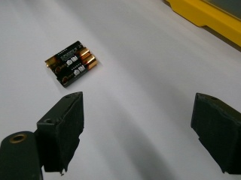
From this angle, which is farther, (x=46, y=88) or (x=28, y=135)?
(x=46, y=88)

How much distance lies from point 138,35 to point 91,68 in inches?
3.08

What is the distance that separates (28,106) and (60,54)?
0.07 metres

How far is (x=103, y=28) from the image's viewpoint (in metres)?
0.23

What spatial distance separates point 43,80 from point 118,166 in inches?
5.15

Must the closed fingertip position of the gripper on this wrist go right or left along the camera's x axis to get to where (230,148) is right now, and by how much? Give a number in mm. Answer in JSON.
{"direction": "right", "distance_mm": 39}

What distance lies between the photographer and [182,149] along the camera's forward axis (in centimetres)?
14.3

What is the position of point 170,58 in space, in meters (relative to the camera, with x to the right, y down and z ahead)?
(0.059, -0.037, 0.193)

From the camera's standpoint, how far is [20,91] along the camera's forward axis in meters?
0.19

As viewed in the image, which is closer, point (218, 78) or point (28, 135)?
point (28, 135)

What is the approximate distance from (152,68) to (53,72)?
4.73 inches

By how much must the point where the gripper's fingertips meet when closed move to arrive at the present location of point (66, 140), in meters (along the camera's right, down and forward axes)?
(-0.033, 0.013, -0.042)

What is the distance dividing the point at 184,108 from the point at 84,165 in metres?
0.11

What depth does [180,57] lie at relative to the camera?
7.59 inches

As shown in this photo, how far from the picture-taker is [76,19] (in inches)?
9.74

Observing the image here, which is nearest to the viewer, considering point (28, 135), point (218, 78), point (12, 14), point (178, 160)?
point (28, 135)

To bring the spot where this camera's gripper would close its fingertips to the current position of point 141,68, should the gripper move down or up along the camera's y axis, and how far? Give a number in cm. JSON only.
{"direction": "up", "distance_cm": 3.4}

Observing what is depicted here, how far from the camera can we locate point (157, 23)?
22.5cm

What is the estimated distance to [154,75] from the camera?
0.18 m

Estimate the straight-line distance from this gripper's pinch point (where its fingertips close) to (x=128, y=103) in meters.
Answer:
0.06

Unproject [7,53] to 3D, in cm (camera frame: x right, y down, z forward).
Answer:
(-15.7, -5.2, 22.6)

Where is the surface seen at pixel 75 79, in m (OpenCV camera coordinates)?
(-0.052, -0.013, 0.189)

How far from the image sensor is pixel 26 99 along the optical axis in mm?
185

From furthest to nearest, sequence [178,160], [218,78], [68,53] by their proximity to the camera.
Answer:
[68,53] → [218,78] → [178,160]

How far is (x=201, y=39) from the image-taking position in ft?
0.67

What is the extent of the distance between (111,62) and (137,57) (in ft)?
0.10

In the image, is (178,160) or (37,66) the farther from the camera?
(37,66)
